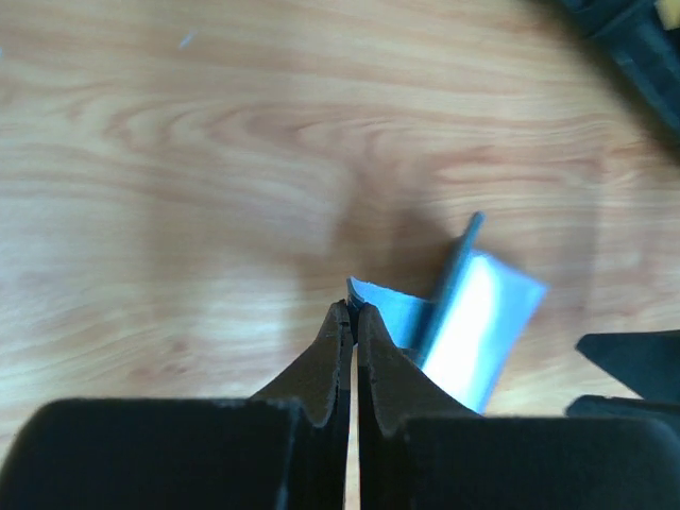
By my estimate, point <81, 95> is 6.9 in from the camera.
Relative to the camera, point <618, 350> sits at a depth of 10.6 in.
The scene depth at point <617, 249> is 13.2 in.
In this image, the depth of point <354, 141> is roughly 8.9 in.
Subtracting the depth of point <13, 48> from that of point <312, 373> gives -2.9 in.
